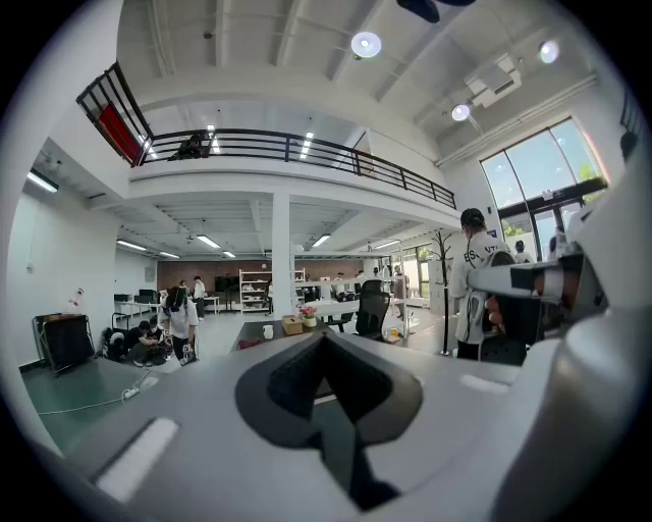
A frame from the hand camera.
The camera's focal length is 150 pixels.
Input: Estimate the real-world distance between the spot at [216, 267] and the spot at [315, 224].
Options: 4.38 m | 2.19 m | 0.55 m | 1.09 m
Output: 4.38 m
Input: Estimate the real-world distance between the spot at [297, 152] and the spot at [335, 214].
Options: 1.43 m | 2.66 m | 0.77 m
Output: 1.43 m
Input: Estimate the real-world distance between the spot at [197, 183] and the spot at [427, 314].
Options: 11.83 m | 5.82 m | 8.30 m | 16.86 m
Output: 5.82 m
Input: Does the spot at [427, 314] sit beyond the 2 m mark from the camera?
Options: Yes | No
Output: Yes
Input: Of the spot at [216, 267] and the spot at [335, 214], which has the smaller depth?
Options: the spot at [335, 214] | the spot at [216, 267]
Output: the spot at [335, 214]
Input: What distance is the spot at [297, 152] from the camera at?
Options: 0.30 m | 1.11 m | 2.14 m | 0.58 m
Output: 2.14 m
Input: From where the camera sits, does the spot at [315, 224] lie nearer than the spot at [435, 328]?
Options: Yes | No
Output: No
